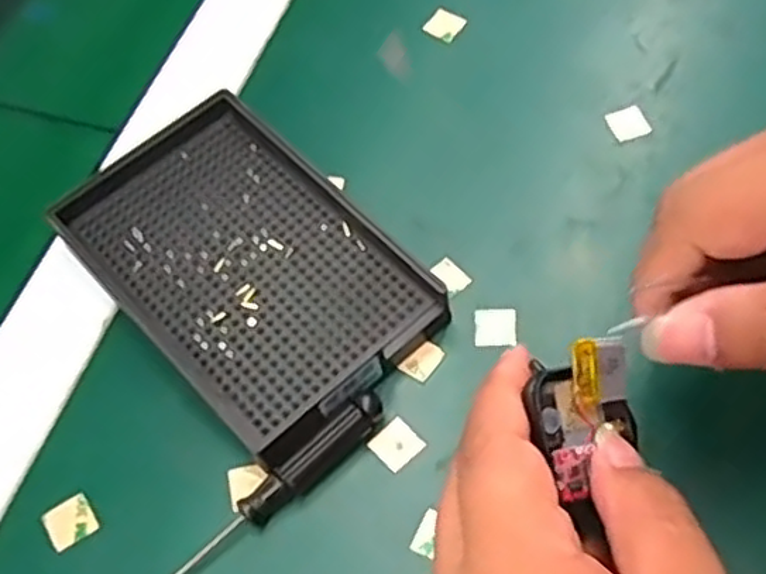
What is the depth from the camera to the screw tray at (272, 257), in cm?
32.6
